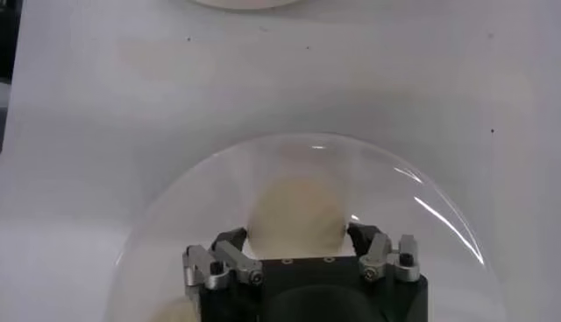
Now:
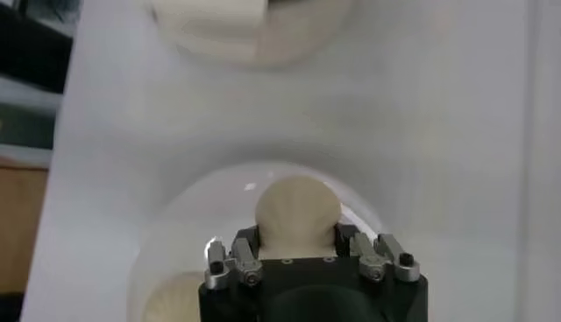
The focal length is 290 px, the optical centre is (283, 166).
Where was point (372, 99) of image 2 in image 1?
[427, 44]
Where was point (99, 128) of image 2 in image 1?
[64, 105]
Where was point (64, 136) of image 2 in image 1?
[17, 118]
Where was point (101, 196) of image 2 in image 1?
[70, 196]
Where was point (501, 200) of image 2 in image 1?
out of view
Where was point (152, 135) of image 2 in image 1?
[135, 110]
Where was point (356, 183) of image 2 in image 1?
[415, 159]
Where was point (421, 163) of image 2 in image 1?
[503, 126]
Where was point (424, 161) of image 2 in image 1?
[507, 124]
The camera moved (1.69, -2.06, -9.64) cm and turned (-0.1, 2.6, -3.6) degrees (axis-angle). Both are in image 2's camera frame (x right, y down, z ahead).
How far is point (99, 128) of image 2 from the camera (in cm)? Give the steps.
Same point in image 1: (64, 105)
Lens distortion: small
Without the rotation = (64, 105) rotated by (0.1, -2.6, 3.6) degrees = (47, 88)
Parallax in x = 47 - 99 = -52 px
Pixels from centre = 47 - 283 = -236 px
Depth = (focal length * move right - pixels from centre * move ahead) / parallax = (290 * 1.69 - (-236) * (-9.64)) / (-52) = (490.1 - 2275.04) / (-52) = -1784.94 / (-52) = 34.3 cm
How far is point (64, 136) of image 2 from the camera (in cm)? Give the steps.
Same point in image 1: (17, 118)
Lens distortion: small
Without the rotation = (17, 118) rotated by (0.1, -2.6, 3.6) degrees = (-5, 98)
Parallax in x = -5 - 64 = -69 px
Pixels from centre = -5 - 283 = -288 px
Depth = (focal length * move right - pixels from centre * move ahead) / parallax = (290 * 1.69 - (-288) * (-9.64)) / (-69) = (490.1 - 2776.32) / (-69) = -2286.22 / (-69) = 33.1 cm
